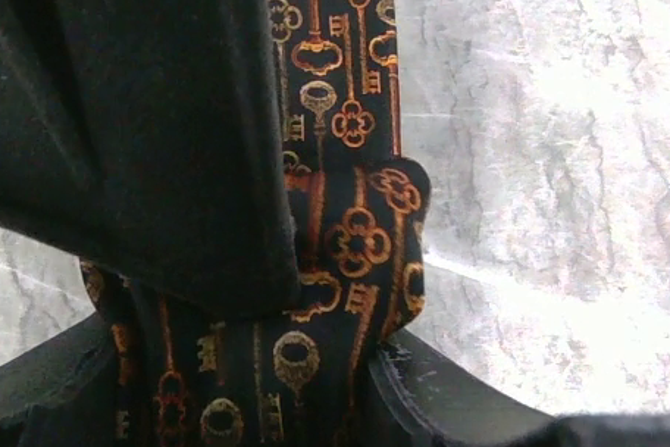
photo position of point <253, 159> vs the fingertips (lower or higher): higher
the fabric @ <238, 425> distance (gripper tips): 47 mm
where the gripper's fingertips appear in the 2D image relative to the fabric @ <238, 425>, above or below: above
